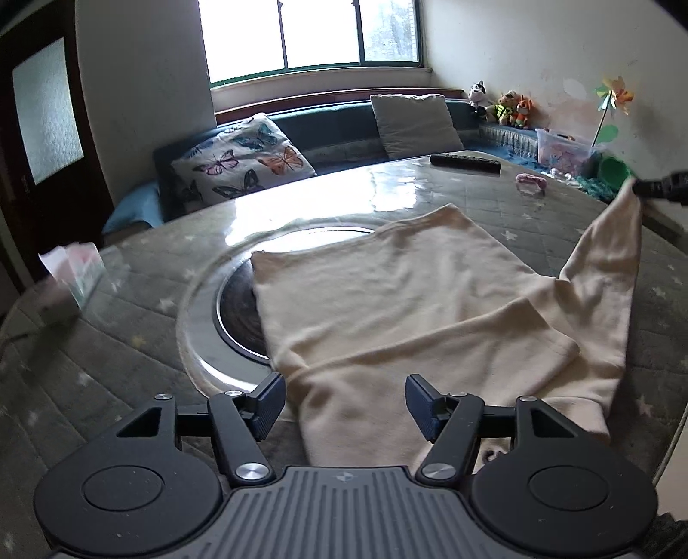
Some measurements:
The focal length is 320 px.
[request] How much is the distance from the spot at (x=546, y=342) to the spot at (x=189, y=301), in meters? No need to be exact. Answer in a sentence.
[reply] The straight-line distance between the spot at (x=546, y=342) and the spot at (x=189, y=301) is 0.35 m.
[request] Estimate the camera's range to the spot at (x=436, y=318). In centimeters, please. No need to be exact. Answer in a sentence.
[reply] In this image, the depth of the spot at (x=436, y=318) is roughly 27 cm.
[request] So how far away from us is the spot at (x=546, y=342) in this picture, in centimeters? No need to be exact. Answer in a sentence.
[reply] In camera coordinates, the spot at (x=546, y=342) has a depth of 22 cm.
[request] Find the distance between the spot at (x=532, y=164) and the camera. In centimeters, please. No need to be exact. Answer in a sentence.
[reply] The estimated depth of the spot at (x=532, y=164) from the camera is 163 cm.
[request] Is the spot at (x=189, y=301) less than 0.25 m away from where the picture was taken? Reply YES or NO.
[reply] NO
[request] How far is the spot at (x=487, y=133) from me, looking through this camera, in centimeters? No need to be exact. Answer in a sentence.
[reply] The distance from the camera to the spot at (x=487, y=133) is 199 cm.
